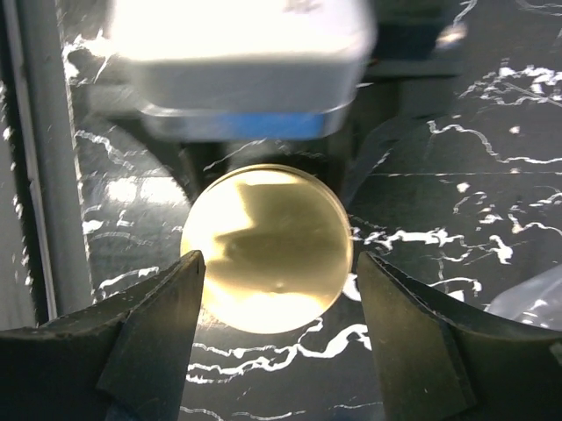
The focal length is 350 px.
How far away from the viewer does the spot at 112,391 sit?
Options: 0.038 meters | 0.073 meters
0.073 meters

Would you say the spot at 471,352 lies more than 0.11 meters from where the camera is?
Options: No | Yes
No

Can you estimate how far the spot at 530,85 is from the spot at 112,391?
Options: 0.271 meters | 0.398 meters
0.271 meters

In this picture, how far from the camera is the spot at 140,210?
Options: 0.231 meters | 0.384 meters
0.231 meters

